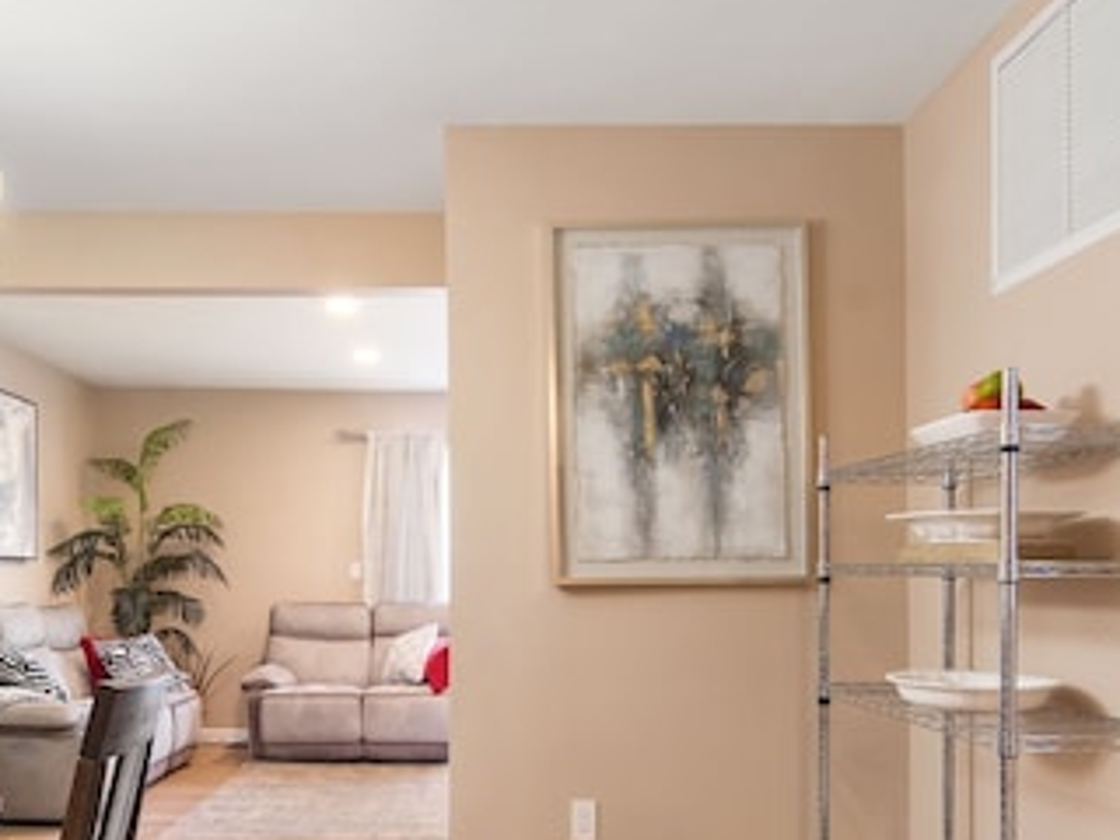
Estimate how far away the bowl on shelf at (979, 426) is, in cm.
206.2
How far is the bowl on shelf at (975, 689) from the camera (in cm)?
218.9
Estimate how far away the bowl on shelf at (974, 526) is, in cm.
216.2
